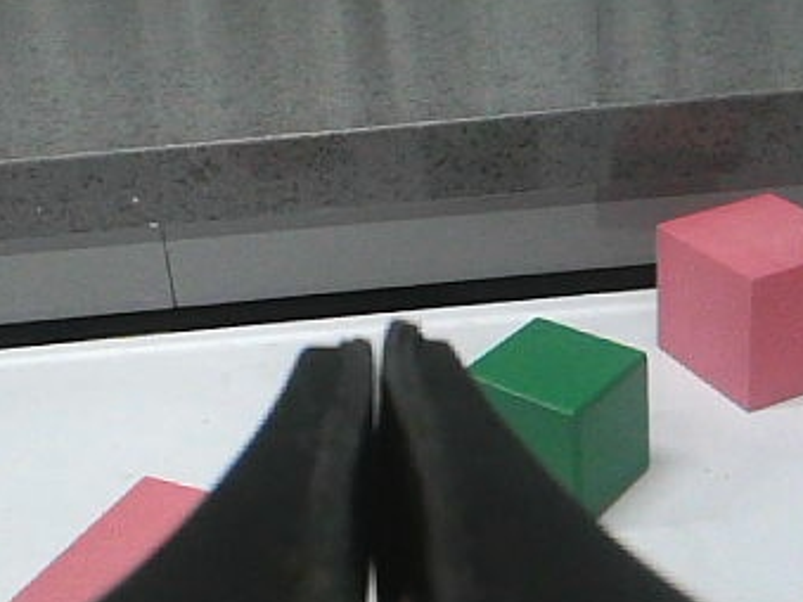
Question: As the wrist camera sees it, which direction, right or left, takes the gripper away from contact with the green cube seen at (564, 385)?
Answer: left

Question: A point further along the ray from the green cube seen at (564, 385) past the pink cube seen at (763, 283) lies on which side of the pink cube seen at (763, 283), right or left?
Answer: right

